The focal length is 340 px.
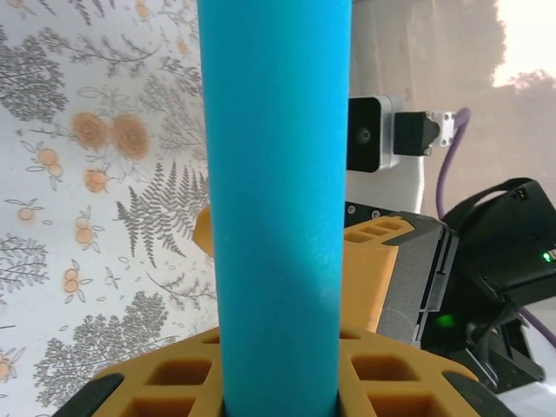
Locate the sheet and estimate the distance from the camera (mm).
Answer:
[82, 191], 257 mm

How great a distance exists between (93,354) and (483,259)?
0.913ft

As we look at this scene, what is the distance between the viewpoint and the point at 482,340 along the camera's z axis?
0.738 feet

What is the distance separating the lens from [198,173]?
388 millimetres

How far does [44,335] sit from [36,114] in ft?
0.488

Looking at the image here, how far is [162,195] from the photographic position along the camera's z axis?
13.15 inches

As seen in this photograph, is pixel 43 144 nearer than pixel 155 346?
Yes

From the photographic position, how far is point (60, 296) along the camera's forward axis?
0.235m

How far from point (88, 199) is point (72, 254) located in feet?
0.142

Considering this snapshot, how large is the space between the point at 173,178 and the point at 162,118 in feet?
0.199

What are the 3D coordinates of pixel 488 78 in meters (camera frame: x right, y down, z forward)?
(0.412, -0.250, 0.651)

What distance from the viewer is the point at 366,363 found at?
7.0cm

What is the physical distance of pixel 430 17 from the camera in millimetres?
687

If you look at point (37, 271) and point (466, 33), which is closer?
point (37, 271)

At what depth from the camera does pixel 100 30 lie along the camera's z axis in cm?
28.3

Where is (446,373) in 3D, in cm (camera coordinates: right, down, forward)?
(3.2, 3.0, 6.2)

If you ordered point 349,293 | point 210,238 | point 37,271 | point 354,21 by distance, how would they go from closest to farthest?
point 349,293 < point 210,238 < point 37,271 < point 354,21

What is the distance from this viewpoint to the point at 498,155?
652mm
